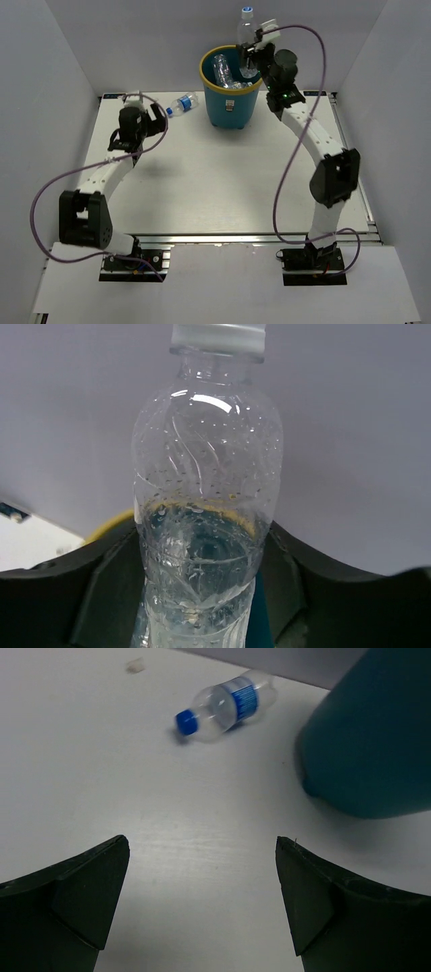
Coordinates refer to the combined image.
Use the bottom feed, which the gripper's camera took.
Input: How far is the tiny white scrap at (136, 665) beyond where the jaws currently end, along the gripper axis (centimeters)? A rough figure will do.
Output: 33 cm
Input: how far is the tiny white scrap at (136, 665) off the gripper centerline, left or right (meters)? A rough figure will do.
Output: 0.11 m to the left
